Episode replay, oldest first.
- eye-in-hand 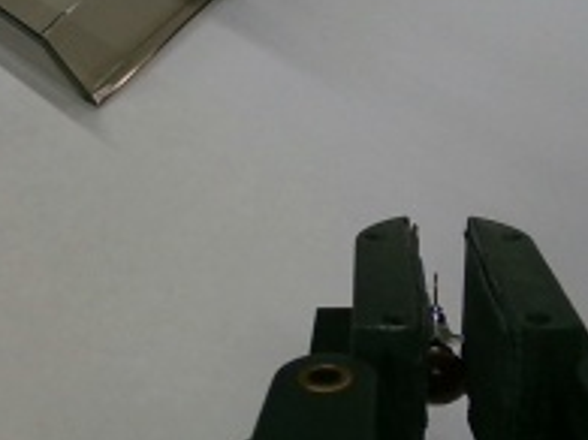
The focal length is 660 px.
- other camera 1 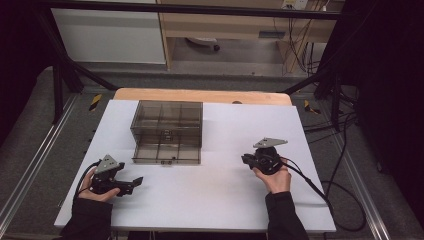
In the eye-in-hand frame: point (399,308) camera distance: 0.076m
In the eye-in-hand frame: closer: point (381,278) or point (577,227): point (381,278)
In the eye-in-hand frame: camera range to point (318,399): 0.066m
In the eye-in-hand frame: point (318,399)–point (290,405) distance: 0.003m
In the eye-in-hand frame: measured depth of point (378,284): 0.082m
